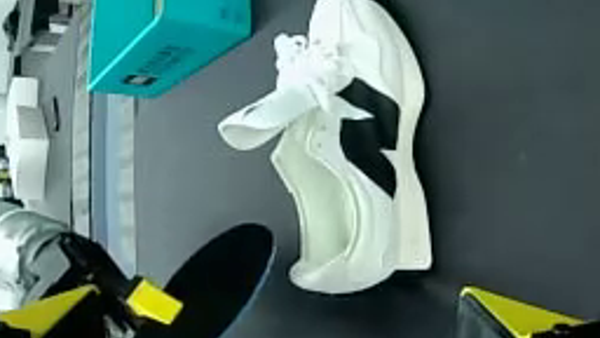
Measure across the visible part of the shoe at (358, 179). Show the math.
Actual span ≈ 23.5 cm
Endpoints: (290, 37), (401, 268)
Span in the image = √((401 − 290)² + (268 − 37)²) = 256 px
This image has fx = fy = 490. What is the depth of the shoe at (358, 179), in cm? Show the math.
Depth = focal length × actual span ÷ span in the image = 490 × 23.5 ÷ 256 = 45.0 cm
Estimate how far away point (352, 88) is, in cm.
42.8
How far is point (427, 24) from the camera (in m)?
0.442
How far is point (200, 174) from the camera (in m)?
0.781
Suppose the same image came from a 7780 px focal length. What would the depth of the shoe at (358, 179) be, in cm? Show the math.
Depth = focal length × actual span ÷ span in the image = 7780 × 23.5 ÷ 256 = 714.2 cm
